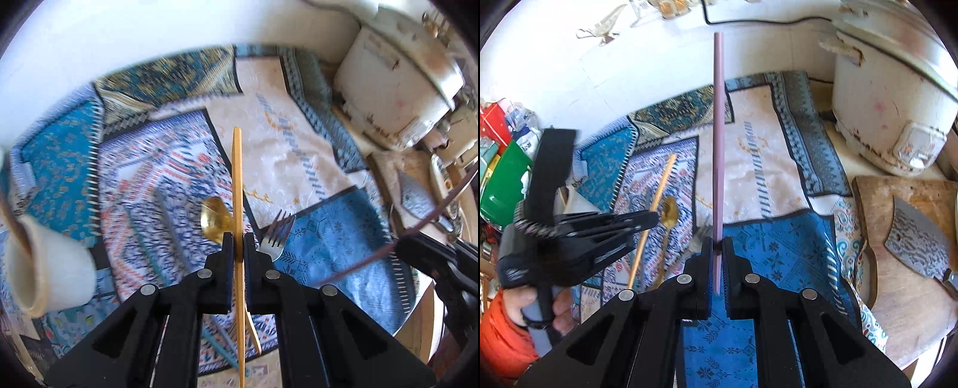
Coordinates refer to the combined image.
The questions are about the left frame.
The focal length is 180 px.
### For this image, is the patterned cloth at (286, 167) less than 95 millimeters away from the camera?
No

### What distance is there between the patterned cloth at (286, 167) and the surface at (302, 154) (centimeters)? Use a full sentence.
The patterned cloth at (286, 167) and the surface at (302, 154) sit about 3.5 centimeters from each other.

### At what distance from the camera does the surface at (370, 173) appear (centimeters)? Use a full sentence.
The camera sees the surface at (370, 173) at a depth of 26.5 centimeters.

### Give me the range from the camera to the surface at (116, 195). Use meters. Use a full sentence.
The distance from the camera to the surface at (116, 195) is 0.186 meters.

